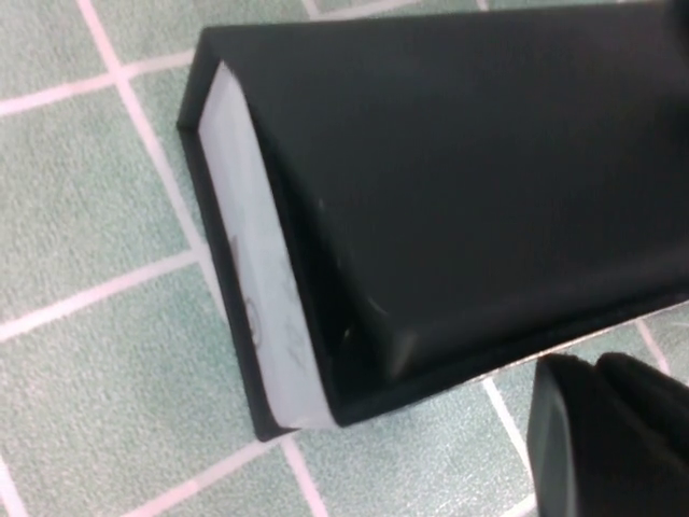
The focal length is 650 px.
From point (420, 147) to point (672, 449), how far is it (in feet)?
0.184

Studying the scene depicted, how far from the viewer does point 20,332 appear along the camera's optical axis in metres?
0.118

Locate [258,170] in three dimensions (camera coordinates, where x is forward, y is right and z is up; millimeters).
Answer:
(104, -13, 16)

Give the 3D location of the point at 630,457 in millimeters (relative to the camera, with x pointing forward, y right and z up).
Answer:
(79, 35, -23)

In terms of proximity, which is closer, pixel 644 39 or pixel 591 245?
pixel 591 245

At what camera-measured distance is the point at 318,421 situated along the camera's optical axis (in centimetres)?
10.0

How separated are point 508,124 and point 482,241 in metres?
0.026

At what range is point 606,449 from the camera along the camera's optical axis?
0.080 m

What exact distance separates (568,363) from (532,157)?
0.114ft

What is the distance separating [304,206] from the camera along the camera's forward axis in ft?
0.325

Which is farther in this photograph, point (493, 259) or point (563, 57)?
point (563, 57)

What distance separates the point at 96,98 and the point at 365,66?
58 millimetres

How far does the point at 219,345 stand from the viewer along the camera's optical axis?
130 mm

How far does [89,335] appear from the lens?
0.122m

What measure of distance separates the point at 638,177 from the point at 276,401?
0.249 ft

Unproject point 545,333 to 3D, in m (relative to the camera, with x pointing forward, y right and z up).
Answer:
(0.107, 0.034, -0.011)

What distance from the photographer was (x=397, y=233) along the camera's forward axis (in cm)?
9.6

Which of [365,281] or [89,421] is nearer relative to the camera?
[365,281]

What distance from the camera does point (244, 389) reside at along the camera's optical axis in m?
0.129

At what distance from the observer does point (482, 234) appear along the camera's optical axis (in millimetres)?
100

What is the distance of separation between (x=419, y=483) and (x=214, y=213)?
0.070 m
